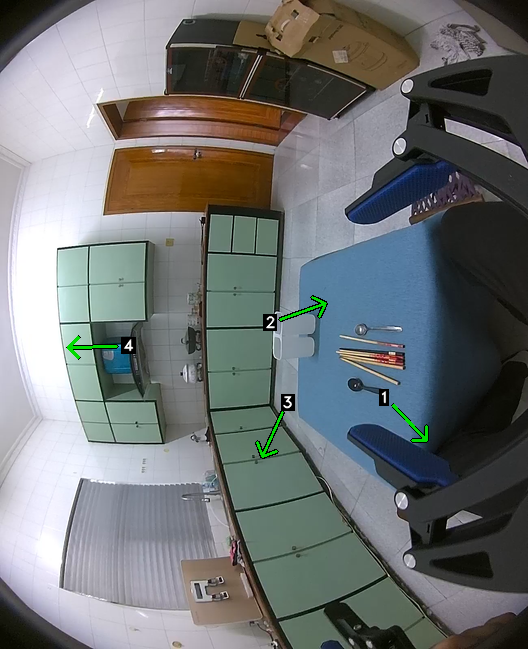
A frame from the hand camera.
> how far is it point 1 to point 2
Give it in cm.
Approx. 49 centimeters.
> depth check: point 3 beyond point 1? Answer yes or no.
Yes.
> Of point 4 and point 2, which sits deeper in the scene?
Point 4.
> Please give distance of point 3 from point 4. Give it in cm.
Approx. 232 centimeters.
